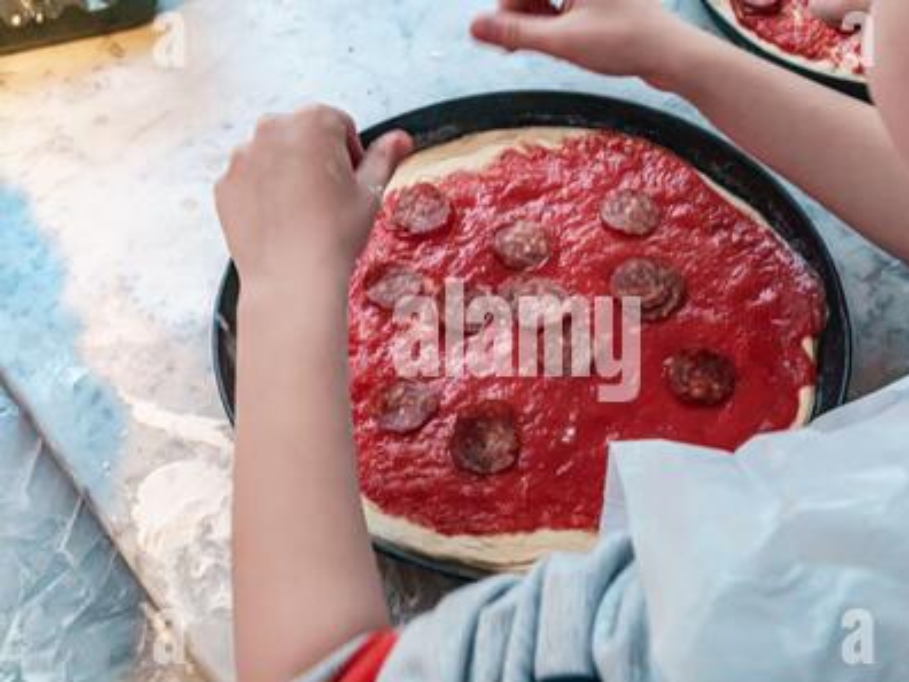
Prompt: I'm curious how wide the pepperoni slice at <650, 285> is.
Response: 36 mm

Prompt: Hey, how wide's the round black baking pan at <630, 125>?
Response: 291 mm

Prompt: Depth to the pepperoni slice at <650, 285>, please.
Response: 844 mm

